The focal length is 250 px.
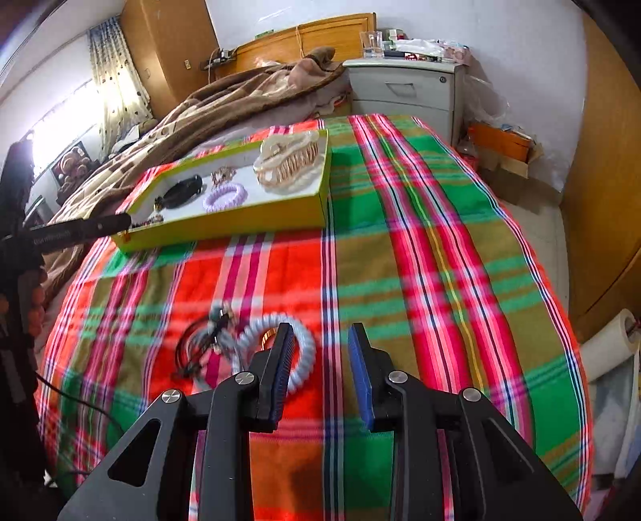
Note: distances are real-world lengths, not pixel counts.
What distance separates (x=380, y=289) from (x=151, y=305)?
19.6 cm

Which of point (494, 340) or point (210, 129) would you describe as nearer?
point (494, 340)

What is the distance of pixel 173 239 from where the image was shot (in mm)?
226

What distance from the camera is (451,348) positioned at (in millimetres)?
122

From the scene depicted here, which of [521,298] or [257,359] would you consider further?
[521,298]

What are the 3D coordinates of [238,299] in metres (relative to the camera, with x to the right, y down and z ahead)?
(-0.059, 0.022, 0.174)

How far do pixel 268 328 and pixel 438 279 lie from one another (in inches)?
4.57

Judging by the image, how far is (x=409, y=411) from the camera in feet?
0.197

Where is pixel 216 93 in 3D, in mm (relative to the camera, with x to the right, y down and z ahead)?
(-573, -975, 1032)

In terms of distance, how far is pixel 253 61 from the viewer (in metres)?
1.241

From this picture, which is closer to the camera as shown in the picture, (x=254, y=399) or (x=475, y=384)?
(x=254, y=399)

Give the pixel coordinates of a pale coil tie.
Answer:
(256, 327)

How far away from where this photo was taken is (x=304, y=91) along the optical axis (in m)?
0.625

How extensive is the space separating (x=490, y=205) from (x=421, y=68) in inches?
27.78

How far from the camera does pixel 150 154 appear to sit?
0.506 m

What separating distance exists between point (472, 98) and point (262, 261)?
42.68 inches

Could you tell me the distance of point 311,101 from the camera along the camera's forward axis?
0.698 meters

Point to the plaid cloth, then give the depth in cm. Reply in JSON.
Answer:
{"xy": [420, 249], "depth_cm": 17.0}

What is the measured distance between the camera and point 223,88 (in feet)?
3.581

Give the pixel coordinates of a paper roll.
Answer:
(609, 345)
